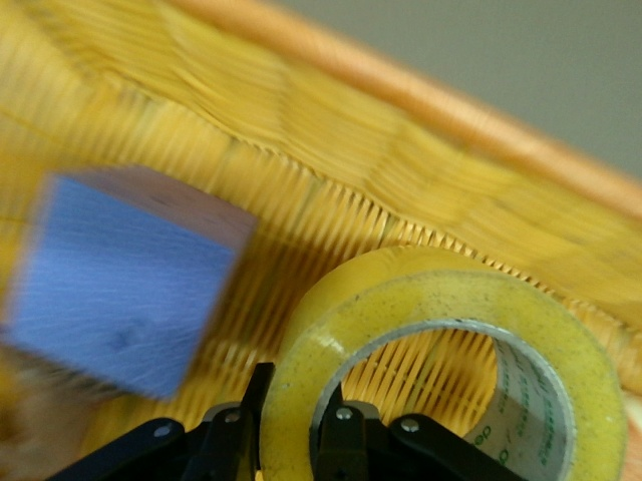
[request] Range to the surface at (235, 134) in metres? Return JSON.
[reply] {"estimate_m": 0.179}
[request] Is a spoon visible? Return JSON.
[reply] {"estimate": false}
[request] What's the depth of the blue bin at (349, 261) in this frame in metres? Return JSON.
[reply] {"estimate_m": null}
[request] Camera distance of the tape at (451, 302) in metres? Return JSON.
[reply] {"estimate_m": 0.114}
